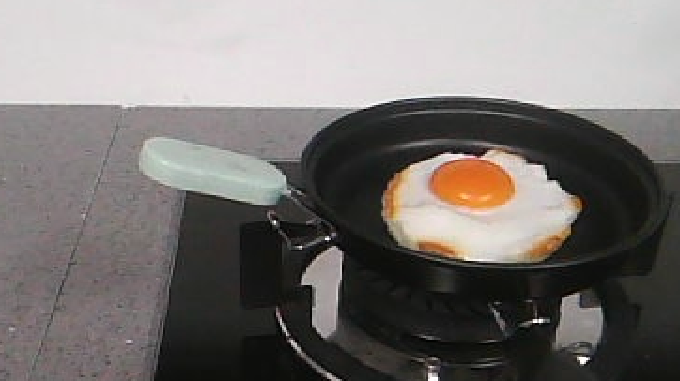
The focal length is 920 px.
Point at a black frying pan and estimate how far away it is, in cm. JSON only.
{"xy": [352, 158], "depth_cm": 48.5}
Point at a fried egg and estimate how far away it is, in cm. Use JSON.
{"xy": [494, 205], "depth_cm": 43.2}
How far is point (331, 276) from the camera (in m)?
0.487
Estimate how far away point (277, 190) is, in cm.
39.5
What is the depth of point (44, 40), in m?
0.690
